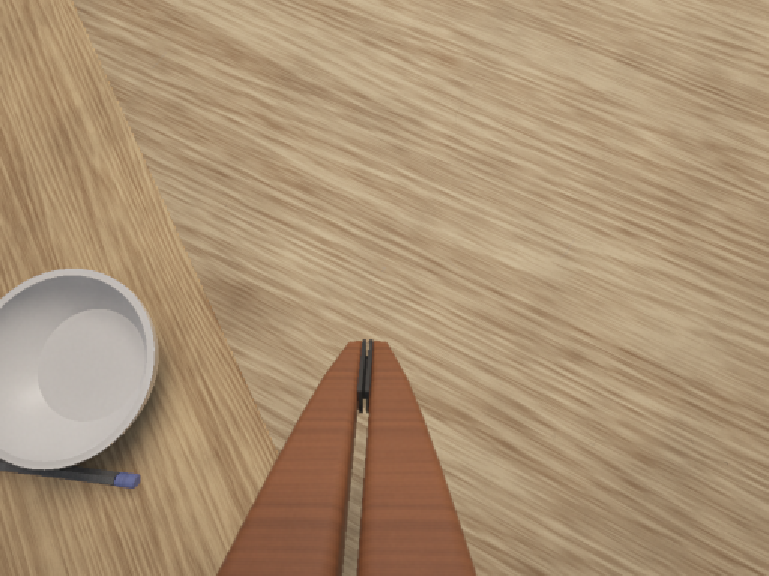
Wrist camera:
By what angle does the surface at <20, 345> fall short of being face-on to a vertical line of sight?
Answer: 46 deg.
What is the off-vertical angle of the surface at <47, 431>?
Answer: 45 deg.
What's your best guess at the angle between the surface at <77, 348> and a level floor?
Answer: 0 deg.
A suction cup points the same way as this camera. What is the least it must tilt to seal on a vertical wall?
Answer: 79 deg.
